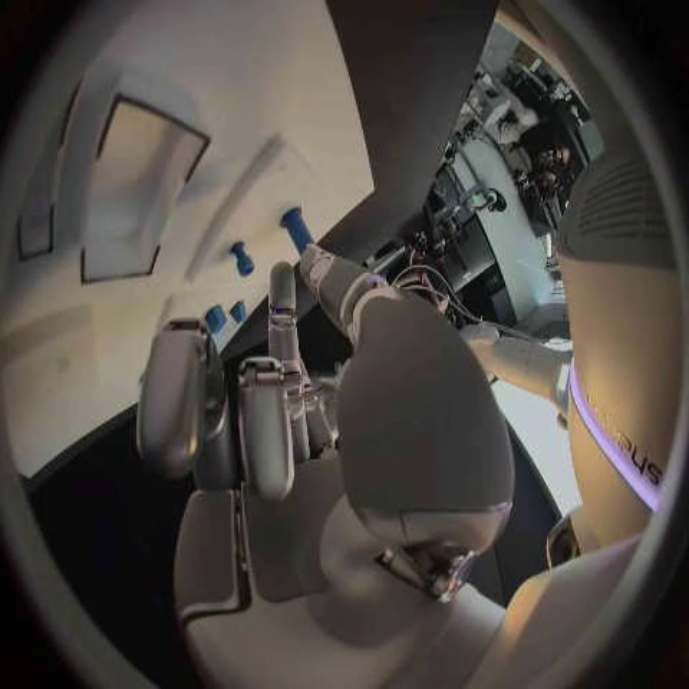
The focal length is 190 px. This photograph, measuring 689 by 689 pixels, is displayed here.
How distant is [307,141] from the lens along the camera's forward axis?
9.6 centimetres

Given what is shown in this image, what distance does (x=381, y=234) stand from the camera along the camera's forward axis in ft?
1.469

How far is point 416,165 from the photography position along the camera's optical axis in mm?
220

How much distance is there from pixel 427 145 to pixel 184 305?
0.311m

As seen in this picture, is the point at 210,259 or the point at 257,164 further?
the point at 210,259

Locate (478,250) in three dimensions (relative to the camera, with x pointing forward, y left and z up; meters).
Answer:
(1.157, -1.048, 0.562)

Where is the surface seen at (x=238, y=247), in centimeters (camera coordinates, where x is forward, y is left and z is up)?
(12.9, 7.7, 5.9)

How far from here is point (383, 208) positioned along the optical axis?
0.303 meters

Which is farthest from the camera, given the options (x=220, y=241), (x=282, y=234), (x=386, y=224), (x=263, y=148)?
(x=386, y=224)

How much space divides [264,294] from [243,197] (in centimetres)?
18.5

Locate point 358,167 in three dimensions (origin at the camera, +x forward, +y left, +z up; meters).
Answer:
(0.154, -0.018, 0.135)

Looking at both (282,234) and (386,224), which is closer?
(282,234)

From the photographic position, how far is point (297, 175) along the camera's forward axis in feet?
0.383

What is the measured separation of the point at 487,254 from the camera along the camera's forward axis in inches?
44.95

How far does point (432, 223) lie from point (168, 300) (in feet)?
2.041

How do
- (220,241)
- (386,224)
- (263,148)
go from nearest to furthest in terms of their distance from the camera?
(263,148)
(220,241)
(386,224)

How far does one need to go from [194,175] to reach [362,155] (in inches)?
5.44

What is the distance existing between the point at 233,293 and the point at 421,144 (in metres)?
0.266

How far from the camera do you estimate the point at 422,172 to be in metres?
0.253

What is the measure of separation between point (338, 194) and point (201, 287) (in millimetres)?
151

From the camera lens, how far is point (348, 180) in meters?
0.164

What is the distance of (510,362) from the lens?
33.5cm

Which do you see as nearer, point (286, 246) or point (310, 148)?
point (310, 148)
